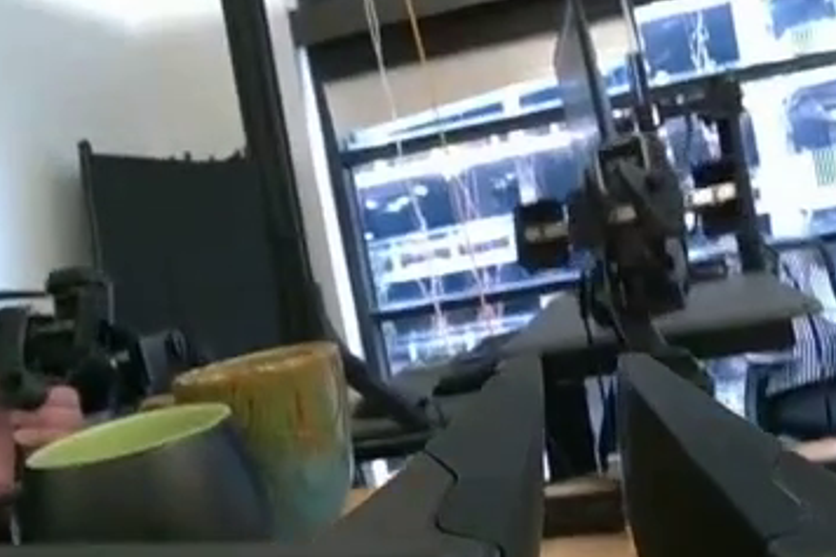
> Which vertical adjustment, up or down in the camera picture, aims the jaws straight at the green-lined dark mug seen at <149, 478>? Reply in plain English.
In the picture, down.
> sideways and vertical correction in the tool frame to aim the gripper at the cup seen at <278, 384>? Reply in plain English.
It's 14.9 cm to the left and 16.8 cm down.
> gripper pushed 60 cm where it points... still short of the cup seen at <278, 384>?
no
